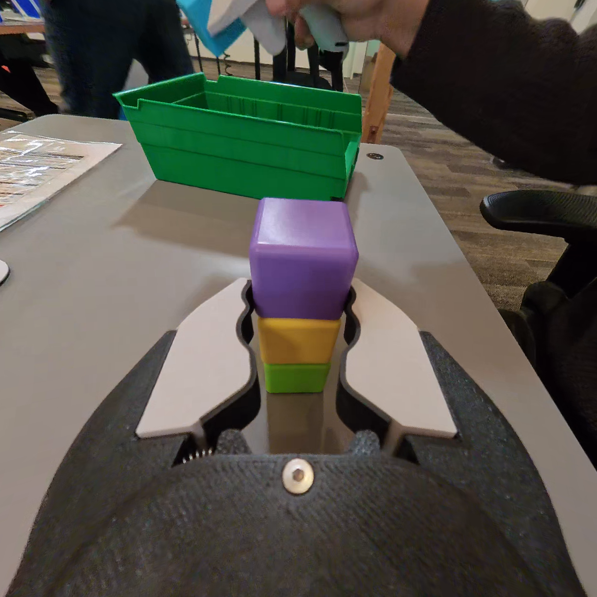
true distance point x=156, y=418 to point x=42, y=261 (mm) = 302
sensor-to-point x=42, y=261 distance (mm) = 262
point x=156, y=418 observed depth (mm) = 64
